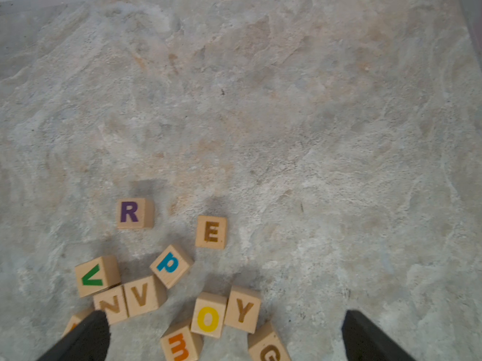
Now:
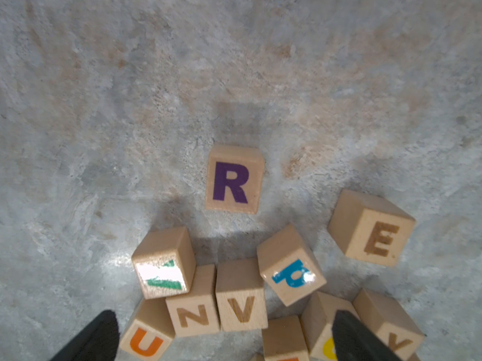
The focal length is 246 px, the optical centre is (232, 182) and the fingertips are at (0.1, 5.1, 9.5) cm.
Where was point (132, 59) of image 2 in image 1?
[91, 168]
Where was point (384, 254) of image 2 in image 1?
[216, 240]
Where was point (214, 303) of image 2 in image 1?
[123, 292]
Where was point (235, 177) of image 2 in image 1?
[131, 208]
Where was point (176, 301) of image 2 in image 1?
[99, 296]
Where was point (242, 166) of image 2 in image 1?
[134, 202]
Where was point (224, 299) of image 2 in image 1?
[128, 288]
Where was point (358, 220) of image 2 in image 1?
[198, 223]
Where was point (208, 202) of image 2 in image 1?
[118, 224]
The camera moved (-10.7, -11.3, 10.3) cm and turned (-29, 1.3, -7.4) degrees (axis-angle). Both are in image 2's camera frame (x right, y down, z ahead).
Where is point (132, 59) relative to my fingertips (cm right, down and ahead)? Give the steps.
In image 1: (91, 168)
Lens distortion: small
Corrected for the turn = (91, 168) rotated by (29, -1.3, 7.4) degrees = (66, 1)
Parallax in x = 66 − 132 = -66 px
Pixels from centre = 66 − 232 = -166 px
Depth = (focal length × move right − pixels from centre × move ahead) ÷ parallax = (246 × (-10.7) − (-166) × 10.3) ÷ (-66) = (-2632.2 − (-1709.8)) ÷ (-66) = -922.4 ÷ (-66) = 14.0 cm
Right of the camera ≈ -5.7 cm
Down from the camera ≈ -6.5 cm
From the fingertips = (right, down, depth) − fingertips = (-5.7, -6.5, 14.0) − (0.1, 5.1, 9.5) = (-5.8, -11.6, 4.5) cm
Between the fingers? no
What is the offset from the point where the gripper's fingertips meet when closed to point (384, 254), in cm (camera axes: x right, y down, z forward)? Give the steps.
In image 1: (216, 240)
Lens distortion: small
Corrected for the turn = (216, 240) rotated by (29, -1.3, 7.4) degrees = (211, 110)
Parallax in x = 211 − 384 = -173 px
Pixels from centre = 211 − 232 = -21 px
Depth = (focal length × move right − pixels from centre × move ahead) ÷ parallax = (246 × (-10.7) − (-21) × 10.3) ÷ (-173) = (-2632.2 − (-216.3)) ÷ (-173) = -2415.9 ÷ (-173) = 14.0 cm
Right of the camera ≈ 8.7 cm
Down from the camera ≈ 3.8 cm
From the fingertips = (right, down, depth) − fingertips = (8.7, 3.8, 14.0) − (0.1, 5.1, 9.5) = (8.6, -1.3, 4.5) cm
Between the fingers? no
